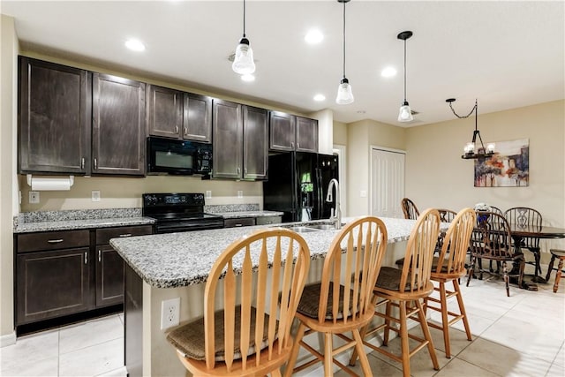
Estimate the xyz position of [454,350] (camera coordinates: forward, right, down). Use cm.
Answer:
(228, 131, 123)

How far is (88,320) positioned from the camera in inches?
111

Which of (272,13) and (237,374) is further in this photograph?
(272,13)

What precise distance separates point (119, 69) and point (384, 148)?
4672mm

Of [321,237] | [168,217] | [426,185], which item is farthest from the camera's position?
[426,185]

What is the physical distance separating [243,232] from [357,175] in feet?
13.6

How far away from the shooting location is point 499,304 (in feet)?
10.6

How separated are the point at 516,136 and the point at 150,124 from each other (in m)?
5.55

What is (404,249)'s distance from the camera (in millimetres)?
2578

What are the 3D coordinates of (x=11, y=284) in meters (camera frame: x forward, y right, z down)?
(2.40, -2.17, 0.77)

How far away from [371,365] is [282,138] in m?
3.18

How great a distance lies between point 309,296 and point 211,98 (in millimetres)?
3004

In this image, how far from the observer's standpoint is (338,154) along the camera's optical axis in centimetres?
590

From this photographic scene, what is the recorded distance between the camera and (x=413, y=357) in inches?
86.0

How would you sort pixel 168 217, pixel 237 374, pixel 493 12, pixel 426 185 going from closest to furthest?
pixel 237 374 → pixel 493 12 → pixel 168 217 → pixel 426 185

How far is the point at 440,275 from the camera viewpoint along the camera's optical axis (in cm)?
221

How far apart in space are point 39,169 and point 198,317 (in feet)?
7.93

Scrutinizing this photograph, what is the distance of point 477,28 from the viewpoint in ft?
8.33

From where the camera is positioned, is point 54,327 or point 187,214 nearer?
point 54,327

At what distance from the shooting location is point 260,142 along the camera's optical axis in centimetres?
425

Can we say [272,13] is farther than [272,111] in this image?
No

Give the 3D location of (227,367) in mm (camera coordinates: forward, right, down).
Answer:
(1025, -189, 613)

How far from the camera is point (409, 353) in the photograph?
1.84 m
